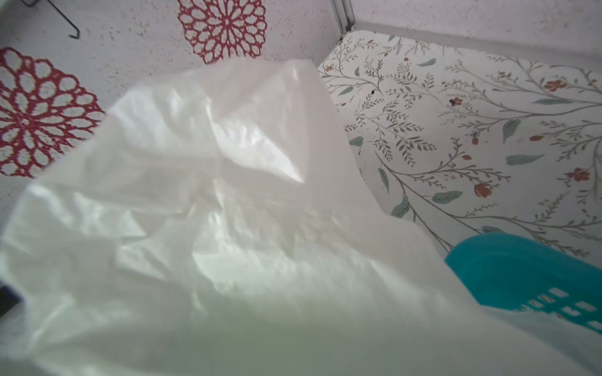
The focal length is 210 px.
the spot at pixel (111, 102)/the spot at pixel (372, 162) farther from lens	the spot at pixel (111, 102)
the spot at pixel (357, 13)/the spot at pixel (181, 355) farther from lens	the spot at pixel (357, 13)
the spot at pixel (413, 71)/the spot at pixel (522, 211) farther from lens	the spot at pixel (413, 71)
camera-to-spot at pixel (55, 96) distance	0.348m
